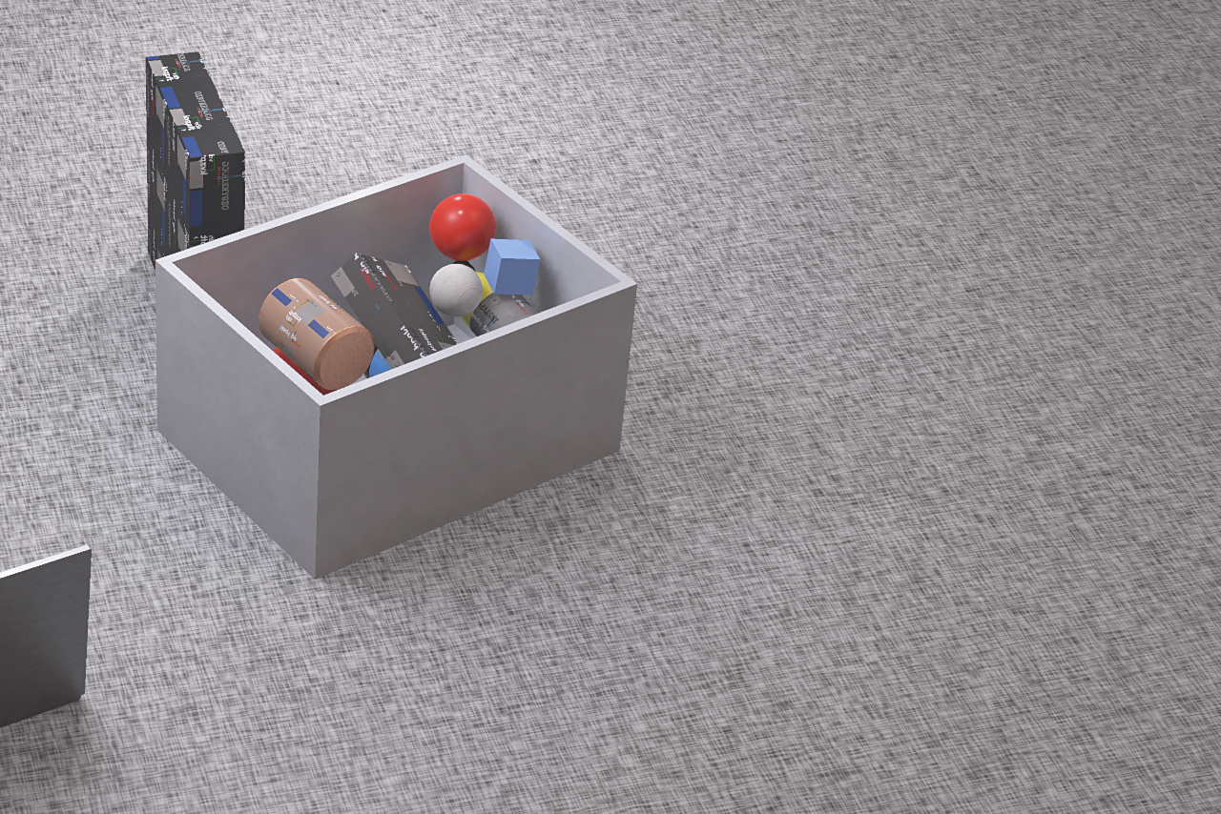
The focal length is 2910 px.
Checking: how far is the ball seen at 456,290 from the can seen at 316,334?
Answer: ~0.21 meters
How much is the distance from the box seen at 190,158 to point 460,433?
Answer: ~0.43 meters
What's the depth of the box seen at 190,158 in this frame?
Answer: ~3.08 meters
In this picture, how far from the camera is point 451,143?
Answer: ~3.66 meters
